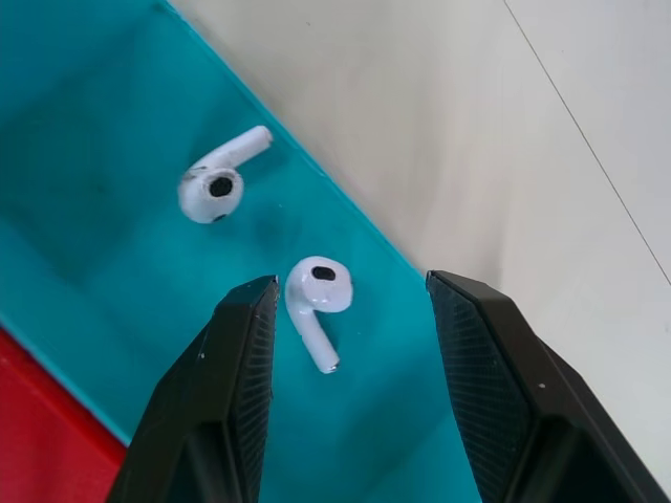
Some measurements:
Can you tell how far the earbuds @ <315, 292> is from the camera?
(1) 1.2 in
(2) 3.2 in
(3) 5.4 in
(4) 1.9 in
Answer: 3
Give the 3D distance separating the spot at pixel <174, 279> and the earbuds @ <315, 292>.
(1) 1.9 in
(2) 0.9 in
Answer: 1
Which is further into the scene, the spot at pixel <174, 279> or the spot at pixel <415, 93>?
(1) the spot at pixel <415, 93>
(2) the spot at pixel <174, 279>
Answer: 1
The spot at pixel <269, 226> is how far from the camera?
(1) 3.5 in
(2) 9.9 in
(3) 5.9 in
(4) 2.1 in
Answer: 3
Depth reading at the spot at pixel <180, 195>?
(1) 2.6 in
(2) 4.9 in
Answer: 2
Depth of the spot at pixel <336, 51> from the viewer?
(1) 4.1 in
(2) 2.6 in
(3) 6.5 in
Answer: 3
